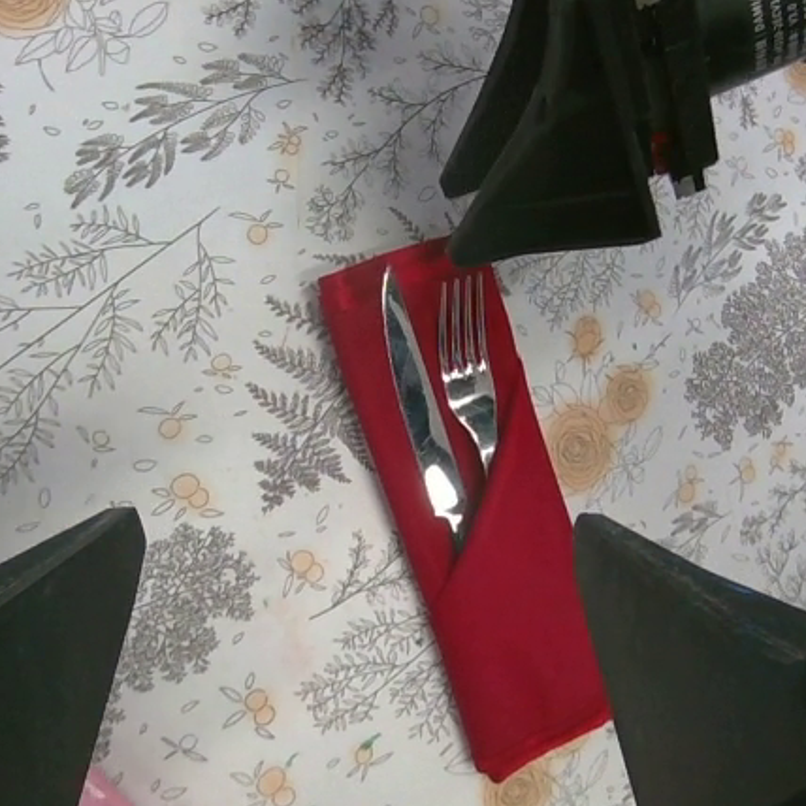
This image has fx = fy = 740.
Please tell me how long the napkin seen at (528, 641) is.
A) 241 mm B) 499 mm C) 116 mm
A) 241 mm
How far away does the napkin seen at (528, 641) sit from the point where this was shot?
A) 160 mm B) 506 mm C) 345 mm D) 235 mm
C) 345 mm
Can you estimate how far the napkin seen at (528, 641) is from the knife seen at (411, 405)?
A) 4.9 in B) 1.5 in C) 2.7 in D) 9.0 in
A) 4.9 in
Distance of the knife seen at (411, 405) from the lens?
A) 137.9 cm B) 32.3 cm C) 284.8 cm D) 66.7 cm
B) 32.3 cm
